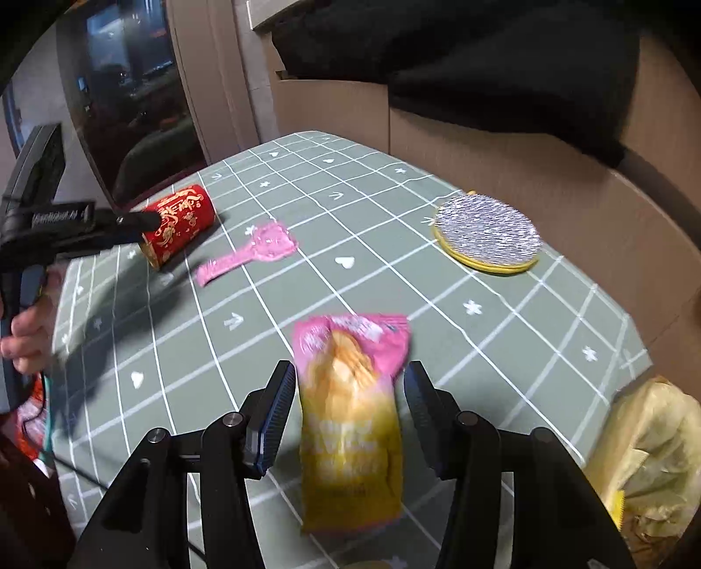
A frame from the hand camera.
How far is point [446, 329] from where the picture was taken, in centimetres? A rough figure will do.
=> 17 centimeters.
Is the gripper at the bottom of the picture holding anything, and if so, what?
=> It doesn't appear to be gripping anything, though a pink and yellow packet lies between its fingers.
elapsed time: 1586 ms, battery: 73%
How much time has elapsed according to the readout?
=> The elapsed time is 1586 ms.
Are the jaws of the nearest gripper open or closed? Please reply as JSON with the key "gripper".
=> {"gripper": "open"}
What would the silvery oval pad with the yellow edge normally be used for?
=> Probably scrubbing or cleaning
